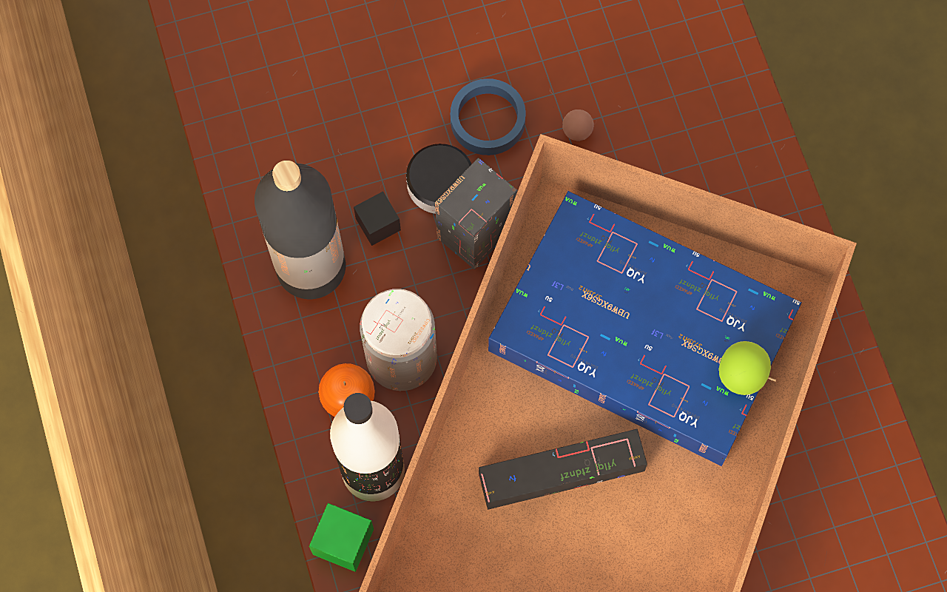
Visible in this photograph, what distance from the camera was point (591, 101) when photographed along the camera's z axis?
2.44m

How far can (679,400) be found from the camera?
7.385 ft

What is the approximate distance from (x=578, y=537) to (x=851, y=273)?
46.98 inches

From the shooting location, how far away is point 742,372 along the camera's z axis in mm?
2199

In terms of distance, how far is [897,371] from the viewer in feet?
10.56

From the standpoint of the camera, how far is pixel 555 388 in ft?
7.59

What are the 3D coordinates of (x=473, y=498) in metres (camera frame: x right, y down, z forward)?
(0.000, 0.243, 2.272)

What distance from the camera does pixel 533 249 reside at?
237.1 centimetres

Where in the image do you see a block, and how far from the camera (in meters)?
(377, 218), 2.343 meters

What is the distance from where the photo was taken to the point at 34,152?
7.727ft

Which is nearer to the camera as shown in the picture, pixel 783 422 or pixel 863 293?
pixel 783 422

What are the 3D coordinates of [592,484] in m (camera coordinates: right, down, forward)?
(0.144, 0.227, 2.276)

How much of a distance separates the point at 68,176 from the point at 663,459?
0.97 metres

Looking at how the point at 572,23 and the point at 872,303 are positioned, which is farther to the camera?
the point at 872,303

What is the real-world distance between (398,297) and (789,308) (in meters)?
0.48

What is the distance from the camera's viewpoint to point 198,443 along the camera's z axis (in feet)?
10.45

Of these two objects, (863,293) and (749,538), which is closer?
(749,538)

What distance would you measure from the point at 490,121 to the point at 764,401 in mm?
500
